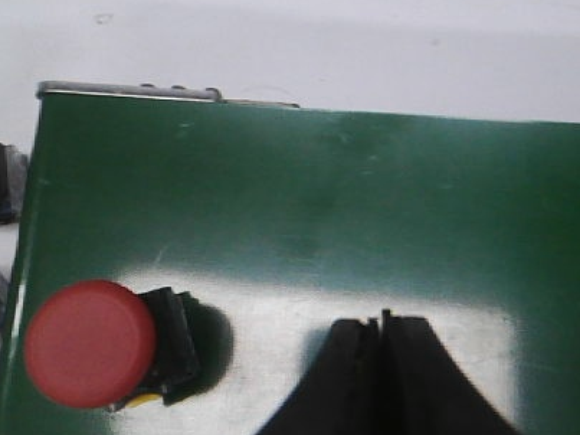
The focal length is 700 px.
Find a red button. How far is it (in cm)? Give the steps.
Location: (88, 346)
Edges: (89, 281), (89, 406)
Apparent span = 406 - 281 = 125 px
Actual span ≈ 4.0 cm
Distance from the camera = focal length * actual span / apparent span = 700 * 4.0 / 125 = 22.4 cm
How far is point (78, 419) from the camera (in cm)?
27.6
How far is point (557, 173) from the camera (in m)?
0.300
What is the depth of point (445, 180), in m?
0.299
